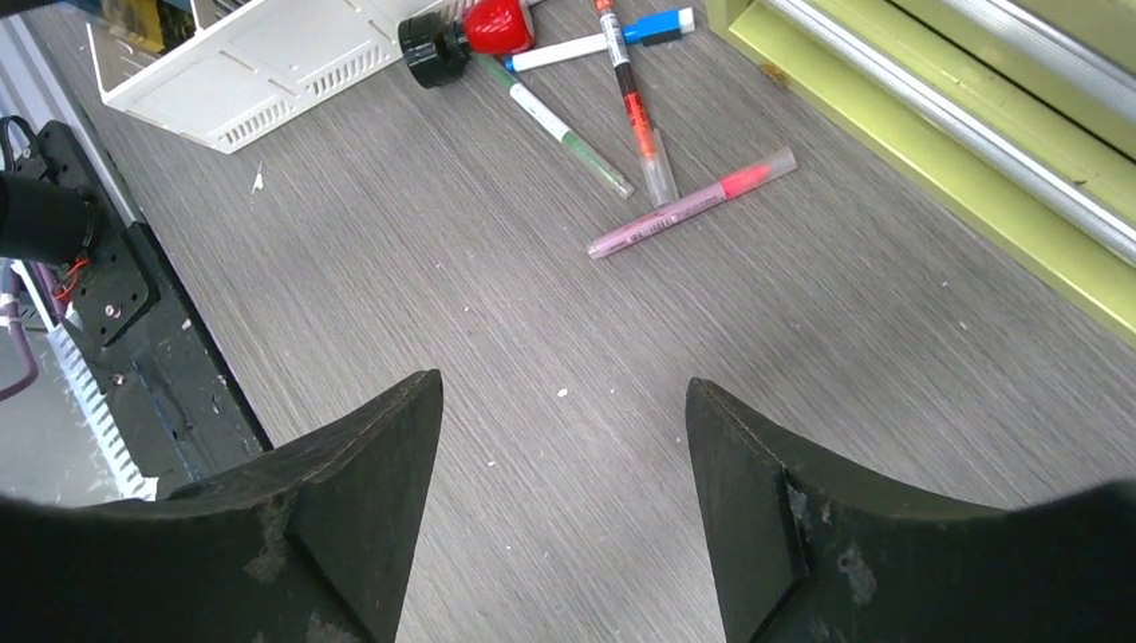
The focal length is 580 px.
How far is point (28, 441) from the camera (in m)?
0.470
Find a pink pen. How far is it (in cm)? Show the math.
Position in the image: (754, 174)
Opposite edges: (589, 255), (793, 157)
Size in the image = sqrt((793 - 589)**2 + (255 - 157)**2) = 226 px
True size ~ 11.9 cm
Distance = focal length * true size / size in the image = 580 * 11.9 / 226 = 30.5 cm
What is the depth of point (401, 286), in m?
0.376
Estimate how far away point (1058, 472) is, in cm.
26.2
